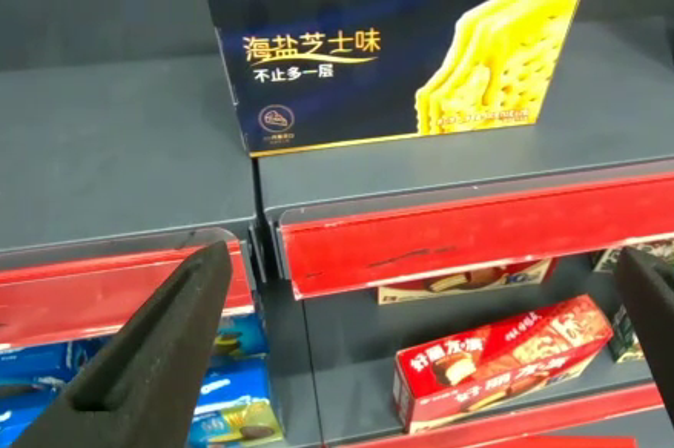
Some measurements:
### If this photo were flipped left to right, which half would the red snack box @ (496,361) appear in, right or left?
left

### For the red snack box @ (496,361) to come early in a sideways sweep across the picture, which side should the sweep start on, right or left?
right

